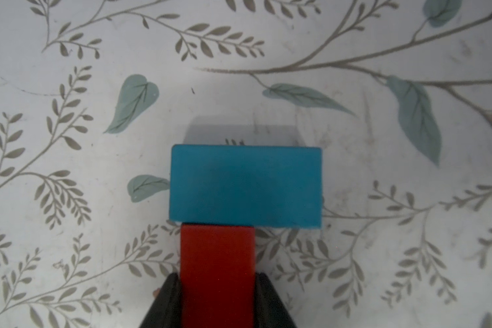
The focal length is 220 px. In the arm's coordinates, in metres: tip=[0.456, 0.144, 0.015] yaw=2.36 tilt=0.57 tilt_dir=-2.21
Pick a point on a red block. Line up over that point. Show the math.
Red block: at (217, 273)
Where the gripper would land: (221, 285)
Error right in the picture ≈ -0.001 m
Error up in the picture ≈ 0.009 m
Picture right, in the arm's axes = (cos(yaw), sin(yaw)) = (cos(2.36), sin(2.36)) = (-0.710, 0.704)
Picture up, in the arm's axes = (-sin(yaw), cos(yaw)) = (-0.704, -0.710)
Move = error right × picture right + error up × picture up = -0.001 × (-0.710, 0.704) + 0.009 × (-0.704, -0.710) = (-0.006, -0.007) m
Goal = tip + move = (0.456, 0.144) + (-0.006, -0.007) = (0.450, 0.137) m
Distance to move = √((-0.006)² + (-0.007)²) = 0.009 m
Lined up to begin with (within 0.02 m)? 0.009 < 0.02, so yes
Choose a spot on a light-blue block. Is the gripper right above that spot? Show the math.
Light-blue block: at (244, 185)
Where the gripper would land: (221, 285)
Error right in the picture ≈ 0.009 m
Error up in the picture ≈ 0.040 m
Picture right, in the arm's axes = (cos(yaw), sin(yaw)) = (cos(2.36), sin(2.36)) = (-0.710, 0.704)
Picture up, in the arm's axes = (-sin(yaw), cos(yaw)) = (-0.704, -0.710)
Move = error right × picture right + error up × picture up = 0.009 × (-0.710, 0.704) + 0.040 × (-0.704, -0.710) = (-0.035, -0.022) m
Goal = tip + move = (0.456, 0.144) + (-0.035, -0.022) = (0.421, 0.122) m
Distance to move = √((-0.035)² + (-0.022)²) = 0.041 m
Lined up (within 0.02 m)? 0.041 ≥ 0.02, so no
